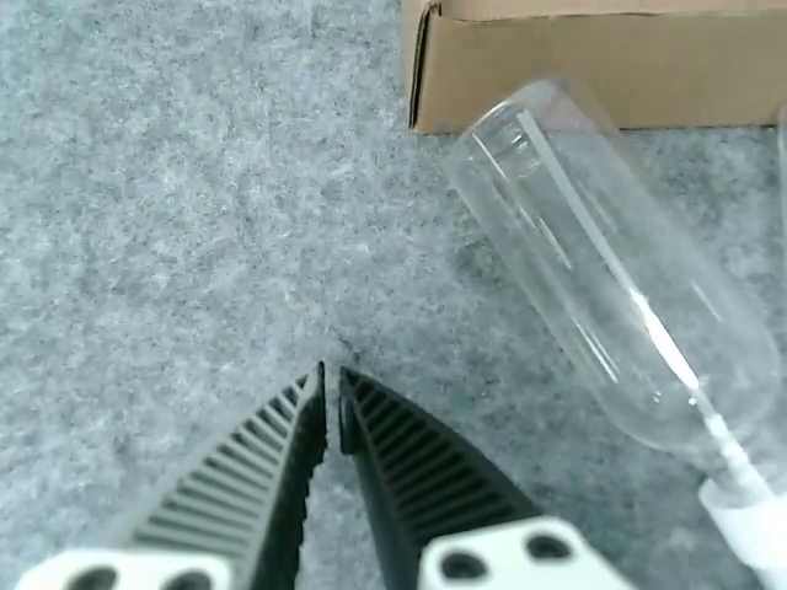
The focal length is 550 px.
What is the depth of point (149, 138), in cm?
17.8
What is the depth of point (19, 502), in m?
0.15
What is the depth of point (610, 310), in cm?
14.7
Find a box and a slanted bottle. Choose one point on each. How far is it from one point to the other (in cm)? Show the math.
Box: at (590, 62), depth ≈ 14.0 cm
Slanted bottle: at (603, 283), depth ≈ 14.8 cm
Difference in the image plane ≈ 5.6 cm
Depth difference = 14.8 - 14.0 = 0.8 cm
Total distance = √(difference in the image plane² + depth difference²) = √(5.6² + 0.8²) = 5.7 cm
